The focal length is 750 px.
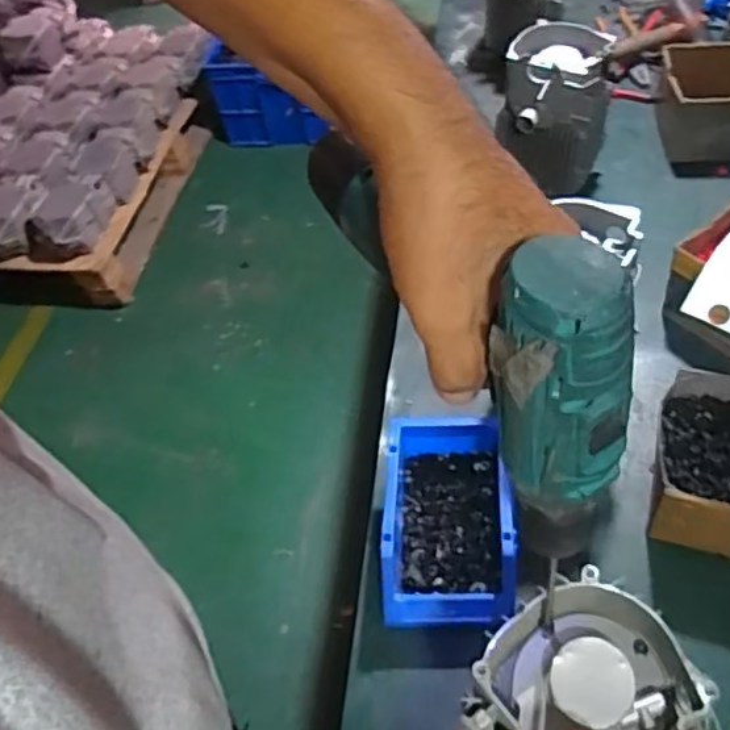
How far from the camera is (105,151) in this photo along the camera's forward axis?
2080 mm

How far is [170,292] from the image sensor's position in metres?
2.037

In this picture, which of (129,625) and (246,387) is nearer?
(129,625)

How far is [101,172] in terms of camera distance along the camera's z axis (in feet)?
6.806

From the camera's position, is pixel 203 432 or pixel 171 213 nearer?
pixel 203 432

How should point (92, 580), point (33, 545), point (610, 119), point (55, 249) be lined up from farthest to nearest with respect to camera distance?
point (55, 249) > point (610, 119) > point (92, 580) > point (33, 545)

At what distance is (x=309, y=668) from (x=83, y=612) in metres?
1.163

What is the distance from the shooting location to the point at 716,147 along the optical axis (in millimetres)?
1001

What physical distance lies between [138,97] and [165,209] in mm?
340

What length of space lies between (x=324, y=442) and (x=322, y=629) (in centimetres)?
41.3

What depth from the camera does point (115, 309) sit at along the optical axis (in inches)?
79.33

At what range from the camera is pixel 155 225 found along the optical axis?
2178 mm

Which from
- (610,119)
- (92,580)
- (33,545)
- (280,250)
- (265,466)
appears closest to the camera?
(33,545)

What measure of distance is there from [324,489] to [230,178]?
1120 mm

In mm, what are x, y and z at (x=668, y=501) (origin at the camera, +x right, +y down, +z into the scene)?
(267, 120, 641)

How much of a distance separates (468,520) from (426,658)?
0.413 ft

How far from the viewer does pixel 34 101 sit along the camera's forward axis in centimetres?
228.4

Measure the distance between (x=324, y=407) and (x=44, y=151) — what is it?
1058mm

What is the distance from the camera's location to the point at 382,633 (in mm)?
686

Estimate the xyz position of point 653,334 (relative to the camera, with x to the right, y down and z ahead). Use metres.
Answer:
(0.343, -0.036, 0.863)

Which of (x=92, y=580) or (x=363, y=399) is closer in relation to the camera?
(x=92, y=580)

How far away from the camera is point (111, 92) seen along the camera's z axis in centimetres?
230.1

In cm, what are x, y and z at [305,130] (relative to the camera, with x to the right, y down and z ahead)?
(-17.3, -71.0, 228.9)
